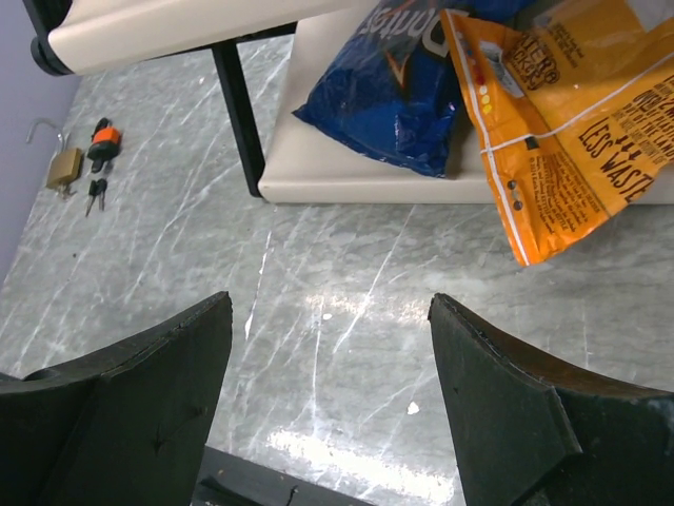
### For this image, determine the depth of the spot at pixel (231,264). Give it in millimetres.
439 millimetres.

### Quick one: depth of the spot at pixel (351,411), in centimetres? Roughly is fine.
33 centimetres.

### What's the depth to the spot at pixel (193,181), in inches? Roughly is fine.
20 inches.

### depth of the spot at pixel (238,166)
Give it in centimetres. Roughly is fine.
48 centimetres.

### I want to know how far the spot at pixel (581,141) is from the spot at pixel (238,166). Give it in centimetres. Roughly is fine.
35 centimetres.

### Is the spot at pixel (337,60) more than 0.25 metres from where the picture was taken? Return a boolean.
True

